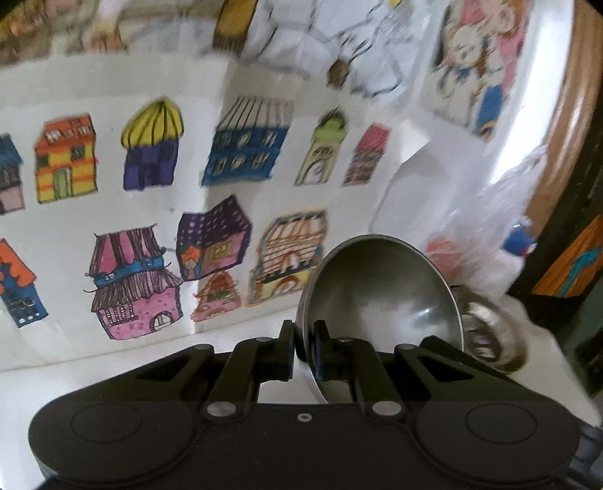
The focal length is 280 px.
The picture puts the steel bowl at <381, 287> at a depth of 7.3 inches.
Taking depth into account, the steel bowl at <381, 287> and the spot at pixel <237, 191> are 4.7 inches apart.
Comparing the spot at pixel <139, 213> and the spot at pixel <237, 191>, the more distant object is the spot at pixel <237, 191>.
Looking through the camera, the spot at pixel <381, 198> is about 11.5 inches away.
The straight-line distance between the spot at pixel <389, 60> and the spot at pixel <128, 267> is 10.1 inches.
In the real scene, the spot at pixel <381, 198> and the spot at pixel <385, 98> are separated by 4.5 inches, point to point.
